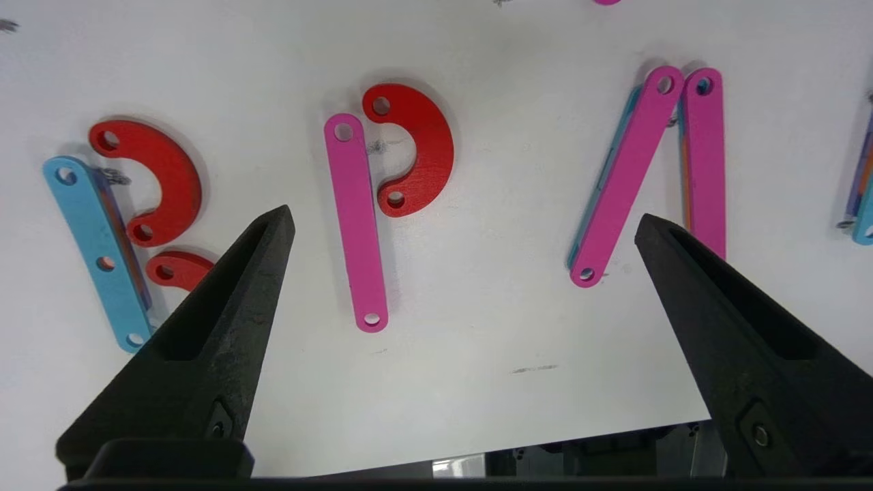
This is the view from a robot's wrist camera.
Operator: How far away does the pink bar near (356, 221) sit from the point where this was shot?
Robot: 243 mm
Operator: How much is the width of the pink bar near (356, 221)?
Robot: 20 mm
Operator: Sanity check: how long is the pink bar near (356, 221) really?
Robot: 129 mm
